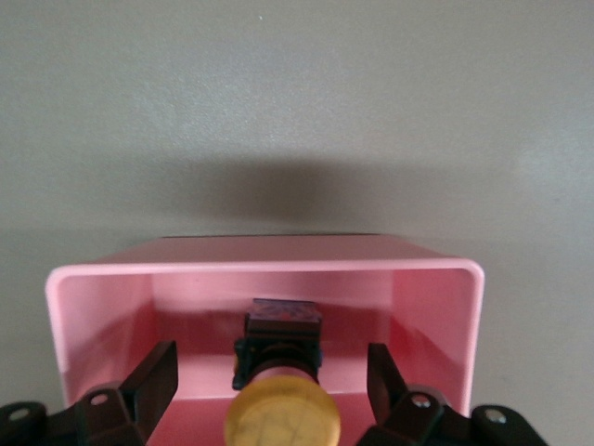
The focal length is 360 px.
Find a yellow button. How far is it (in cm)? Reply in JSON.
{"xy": [279, 411], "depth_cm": 11.6}
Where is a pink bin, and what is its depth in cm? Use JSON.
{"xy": [380, 288], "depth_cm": 19.7}
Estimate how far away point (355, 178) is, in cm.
18.5
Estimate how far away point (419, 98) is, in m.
0.179
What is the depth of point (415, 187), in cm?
18.8
